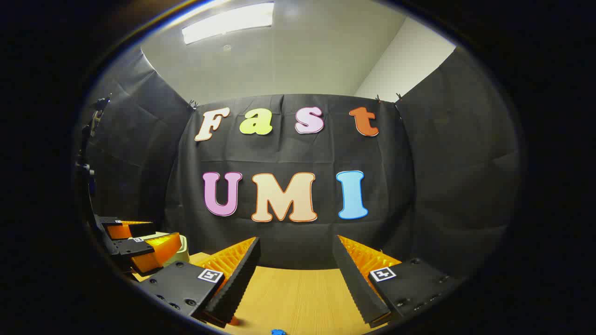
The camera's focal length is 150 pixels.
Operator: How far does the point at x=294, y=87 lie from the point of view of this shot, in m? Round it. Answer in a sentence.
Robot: In this image, the depth of the point at x=294, y=87 is roughly 2.20 metres.
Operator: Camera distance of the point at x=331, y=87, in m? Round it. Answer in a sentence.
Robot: The camera is separated from the point at x=331, y=87 by 2.18 metres.
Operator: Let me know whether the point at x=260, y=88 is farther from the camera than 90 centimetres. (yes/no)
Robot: yes
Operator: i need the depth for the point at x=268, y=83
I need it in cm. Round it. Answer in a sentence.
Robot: The point at x=268, y=83 has a depth from the camera of 202 centimetres.
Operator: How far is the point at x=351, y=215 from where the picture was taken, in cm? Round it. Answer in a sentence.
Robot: The z-distance from the camera to the point at x=351, y=215 is 69 centimetres.
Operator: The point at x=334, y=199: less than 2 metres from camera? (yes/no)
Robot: yes
